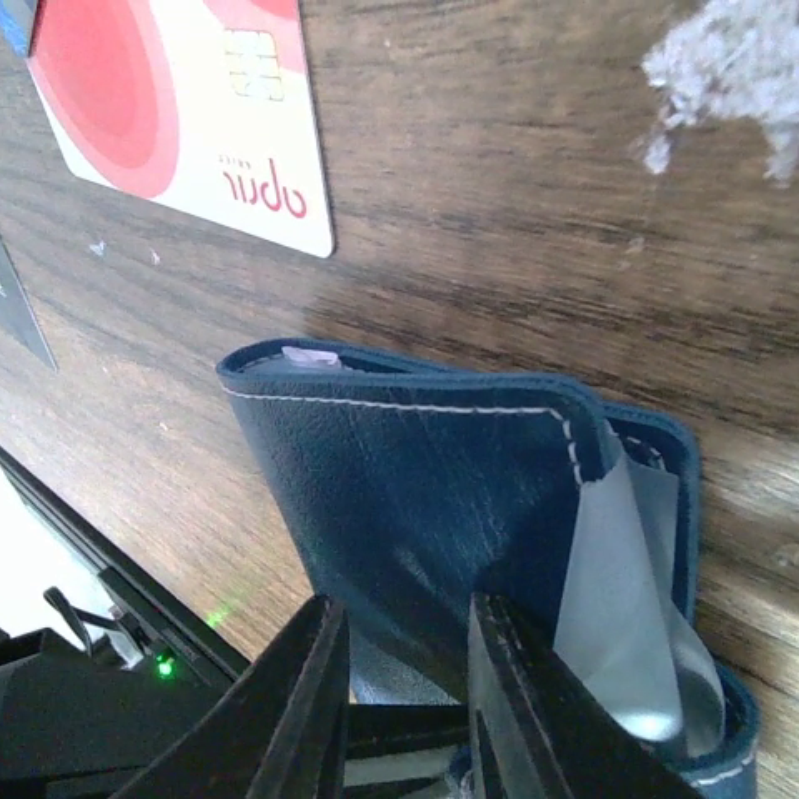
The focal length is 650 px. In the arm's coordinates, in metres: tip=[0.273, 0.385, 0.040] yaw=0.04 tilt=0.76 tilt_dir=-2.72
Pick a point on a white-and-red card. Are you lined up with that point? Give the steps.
White-and-red card: at (178, 100)
Where the gripper would land if lowered straight down: (444, 598)
Error right in the picture ≈ -0.070 m
Error up in the picture ≈ 0.058 m
Picture right, in the arm's axes = (cos(yaw), sin(yaw)) = (cos(0.04), sin(0.04)) = (0.999, 0.040)
Picture up, in the arm's axes = (-sin(yaw), cos(yaw)) = (-0.040, 0.999)
Move = error right × picture right + error up × picture up = -0.070 × (0.999, 0.040) + 0.058 × (-0.040, 0.999) = (-0.072, 0.055) m
New position = tip + move = (0.273, 0.385) + (-0.072, 0.055) = (0.201, 0.440) m
Length of the move = √((-0.072)² + 0.055²) = 0.091 m
Lined up (within 0.02 m)? 0.091 ≥ 0.02, so no
